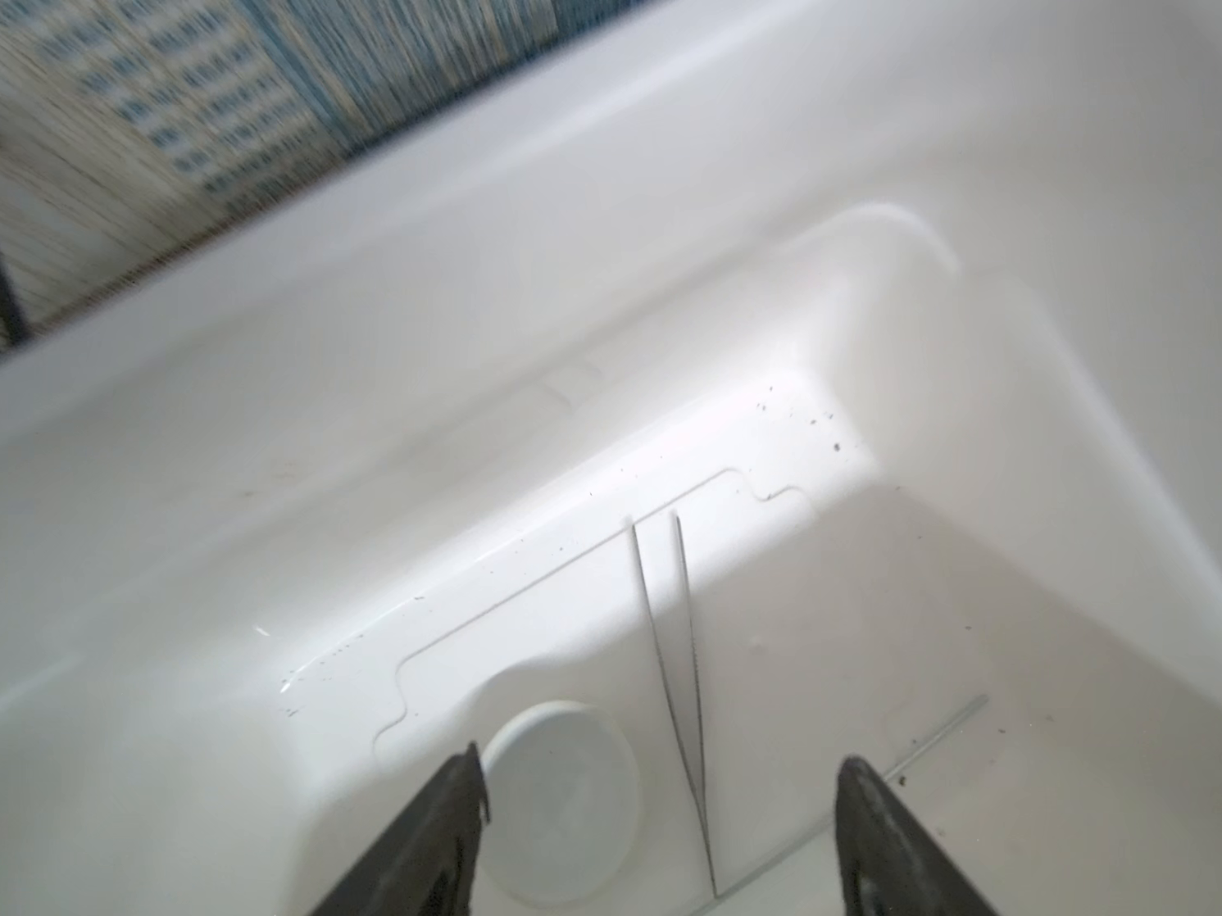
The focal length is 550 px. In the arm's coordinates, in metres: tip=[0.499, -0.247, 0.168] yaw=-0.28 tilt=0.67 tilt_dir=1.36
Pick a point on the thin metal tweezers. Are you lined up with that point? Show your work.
Thin metal tweezers: pixel (675, 665)
Spot straight below the gripper: (670, 677)
Error right in the picture ≈ 0.003 m
Error up in the picture ≈ 0.005 m
Picture right, in the arm's axes = (cos(yaw), sin(yaw)) = (cos(-0.28), sin(-0.28)) = (0.961, -0.276)
Picture up, in the arm's axes = (-sin(yaw), cos(yaw)) = (0.276, 0.961)
Move = error right × picture right + error up × picture up = 0.003 × (0.961, -0.276) + 0.005 × (0.276, 0.961) = (0.004, 0.004) m
Target = tip + move = (0.499, -0.247) + (0.004, 0.004) = (0.503, -0.243) m
Distance to move = √(0.004² + 0.004²) = 0.006 m
Lined up (within 0.02 m)? 0.006 < 0.02, so yes
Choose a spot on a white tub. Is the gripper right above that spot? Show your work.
White tub: pixel (1052, 358)
Spot straight below the gripper: (670, 677)
Error right in the picture ≈ 0.097 m
Error up in the picture ≈ 0.085 m
Picture right, in the arm's axes = (cos(yaw), sin(yaw)) = (cos(-0.28), sin(-0.28)) = (0.961, -0.276)
Picture up, in the arm's axes = (-sin(yaw), cos(yaw)) = (0.276, 0.961)
Move = error right × picture right + error up × picture up = 0.097 × (0.961, -0.276) + 0.085 × (0.276, 0.961) = (0.117, 0.055) m
Target = tip + move = (0.499, -0.247) + (0.117, 0.055) = (0.616, -0.192) m
Distance to move = √(0.117² + 0.055²) = 0.129 m
Lined up (within 0.02 m)? 0.129 ≥ 0.02, so no
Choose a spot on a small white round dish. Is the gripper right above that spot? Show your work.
Small white round dish: pixel (565, 800)
Spot straight below the gripper: (670, 677)
Error right in the picture ≈ -0.043 m
Error up in the picture ≈ -0.045 m
Picture right, in the arm's axes = (cos(yaw), sin(yaw)) = (cos(-0.28), sin(-0.28)) = (0.961, -0.276)
Picture up, in the arm's axes = (-sin(yaw), cos(yaw)) = (0.276, 0.961)
Move = error right × picture right + error up × picture up = -0.043 × (0.961, -0.276) + (-0.045) × (0.276, 0.961) = (-0.054, -0.031) m
Target = tip + move = (0.499, -0.247) + (-0.054, -0.031) = (0.445, -0.278) m
Distance to move = √((-0.054)² + (-0.031)²) = 0.062 m
Lined up (within 0.02 m)? 0.062 ≥ 0.02, so no
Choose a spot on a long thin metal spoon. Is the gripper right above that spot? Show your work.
Long thin metal spoon: pixel (942, 727)
Spot straight below the gripper: (670, 677)
Error right in the picture ≈ 0.115 m
Error up in the picture ≈ -0.019 m
Picture right, in the arm's axes = (cos(yaw), sin(yaw)) = (cos(-0.28), sin(-0.28)) = (0.961, -0.276)
Picture up, in the arm's axes = (-sin(yaw), cos(yaw)) = (0.276, 0.961)
Move = error right × picture right + error up × picture up = 0.115 × (0.961, -0.276) + (-0.019) × (0.276, 0.961) = (0.105, -0.050) m
Target = tip + move = (0.499, -0.247) + (0.105, -0.050) = (0.604, -0.297) m
Distance to move = √(0.105² + (-0.050)²) = 0.116 m
Lined up (within 0.02 m)? 0.116 ≥ 0.02, so no
